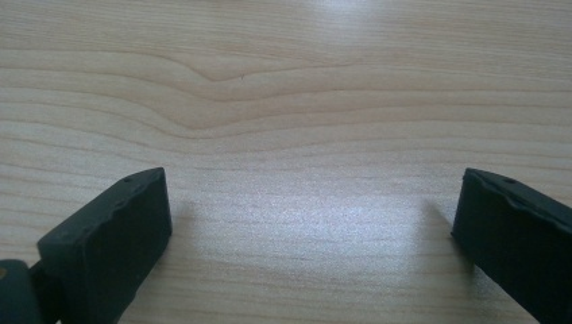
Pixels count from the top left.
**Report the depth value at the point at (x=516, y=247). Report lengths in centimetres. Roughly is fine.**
Close to 7 centimetres.

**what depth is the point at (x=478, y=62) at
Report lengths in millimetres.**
The depth is 139 millimetres.

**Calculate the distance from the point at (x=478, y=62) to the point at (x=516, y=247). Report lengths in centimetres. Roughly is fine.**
That's roughly 11 centimetres.

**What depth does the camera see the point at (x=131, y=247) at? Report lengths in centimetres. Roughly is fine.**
Close to 7 centimetres.

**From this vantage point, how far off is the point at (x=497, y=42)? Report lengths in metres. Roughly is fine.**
The point at (x=497, y=42) sits about 0.15 metres away.

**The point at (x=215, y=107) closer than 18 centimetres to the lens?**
Yes.

